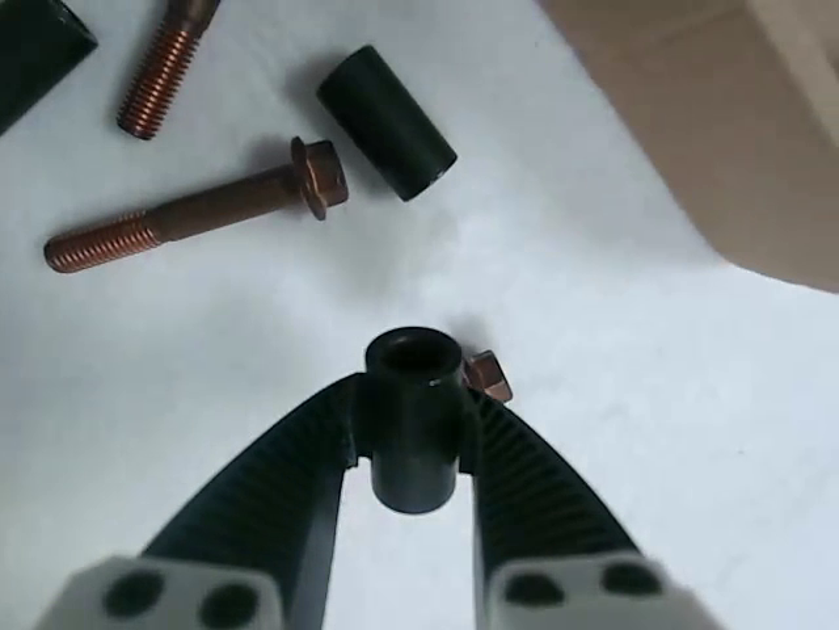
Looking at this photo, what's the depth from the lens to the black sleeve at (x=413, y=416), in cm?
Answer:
11.2 centimeters or so.
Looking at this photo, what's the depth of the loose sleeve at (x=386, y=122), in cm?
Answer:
13.4 centimeters or so.
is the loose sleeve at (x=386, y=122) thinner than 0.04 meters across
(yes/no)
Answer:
yes
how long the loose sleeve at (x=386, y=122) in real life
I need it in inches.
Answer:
1.3 inches, roughly.
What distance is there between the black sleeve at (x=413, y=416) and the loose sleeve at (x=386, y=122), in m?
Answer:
They're about 0.067 meters apart.
